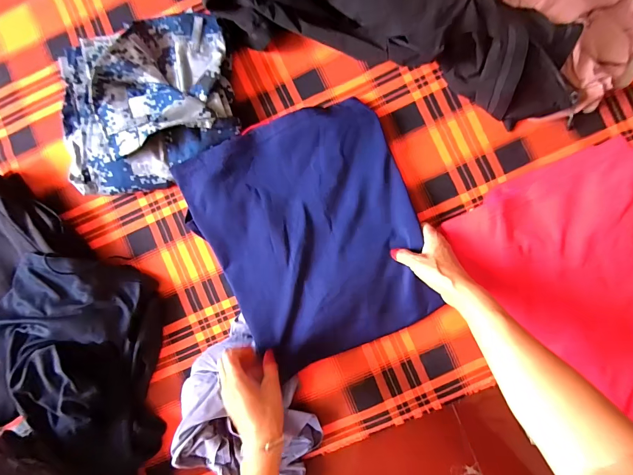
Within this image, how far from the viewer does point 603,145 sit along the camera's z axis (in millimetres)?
451

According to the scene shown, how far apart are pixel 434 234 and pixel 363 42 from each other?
0.294 m

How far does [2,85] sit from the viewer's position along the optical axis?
567 mm

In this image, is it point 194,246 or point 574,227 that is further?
point 194,246

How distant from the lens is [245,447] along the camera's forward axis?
15.52 inches

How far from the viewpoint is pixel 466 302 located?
39.4 cm

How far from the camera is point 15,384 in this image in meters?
0.474

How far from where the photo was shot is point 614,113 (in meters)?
0.499

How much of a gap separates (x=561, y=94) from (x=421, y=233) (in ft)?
0.884

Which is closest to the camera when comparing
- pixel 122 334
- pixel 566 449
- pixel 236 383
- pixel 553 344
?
pixel 566 449

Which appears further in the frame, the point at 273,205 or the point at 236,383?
the point at 273,205

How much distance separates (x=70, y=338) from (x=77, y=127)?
32.6 cm

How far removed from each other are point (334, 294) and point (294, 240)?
0.101 m

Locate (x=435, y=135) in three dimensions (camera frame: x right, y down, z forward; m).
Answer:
(0.187, -0.161, 0.527)

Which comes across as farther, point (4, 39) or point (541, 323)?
point (4, 39)

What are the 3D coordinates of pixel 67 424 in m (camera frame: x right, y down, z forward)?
(-0.365, 0.275, 0.491)

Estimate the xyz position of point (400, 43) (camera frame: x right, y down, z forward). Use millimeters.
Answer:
(114, -262, 452)

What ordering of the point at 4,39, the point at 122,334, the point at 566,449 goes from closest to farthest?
1. the point at 566,449
2. the point at 122,334
3. the point at 4,39

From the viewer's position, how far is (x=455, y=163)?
524 millimetres

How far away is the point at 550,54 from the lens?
1.465 feet

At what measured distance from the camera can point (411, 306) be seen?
19.82 inches

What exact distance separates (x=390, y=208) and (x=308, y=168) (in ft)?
0.455

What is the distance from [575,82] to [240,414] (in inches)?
24.72
